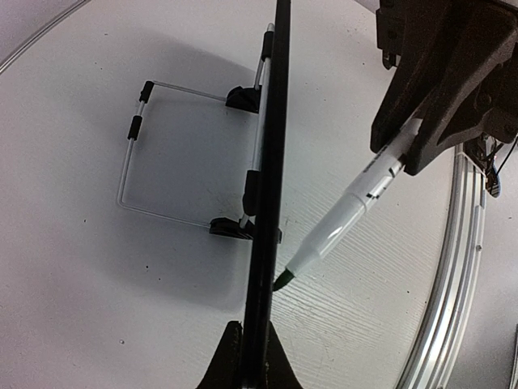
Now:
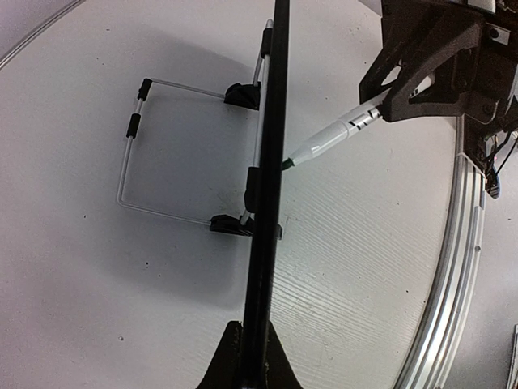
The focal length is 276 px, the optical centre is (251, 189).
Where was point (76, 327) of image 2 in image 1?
[77, 330]
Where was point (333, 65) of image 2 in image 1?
[332, 66]
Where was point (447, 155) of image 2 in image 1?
[447, 154]
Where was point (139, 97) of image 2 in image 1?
[141, 99]
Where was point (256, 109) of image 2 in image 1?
[257, 112]
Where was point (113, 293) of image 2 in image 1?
[114, 297]
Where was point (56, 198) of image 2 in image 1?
[56, 203]
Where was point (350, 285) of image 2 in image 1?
[351, 287]
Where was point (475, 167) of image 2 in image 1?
[475, 166]
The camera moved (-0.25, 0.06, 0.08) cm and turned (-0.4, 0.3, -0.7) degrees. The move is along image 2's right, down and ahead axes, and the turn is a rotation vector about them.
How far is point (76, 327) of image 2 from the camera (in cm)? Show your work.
In image 1: (77, 330)
Lens distortion: too large to triangulate
Estimated depth ~ 21.2 cm
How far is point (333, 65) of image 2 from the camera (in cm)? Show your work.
In image 1: (332, 66)
Lens distortion: too large to triangulate
Estimated depth ~ 40.6 cm
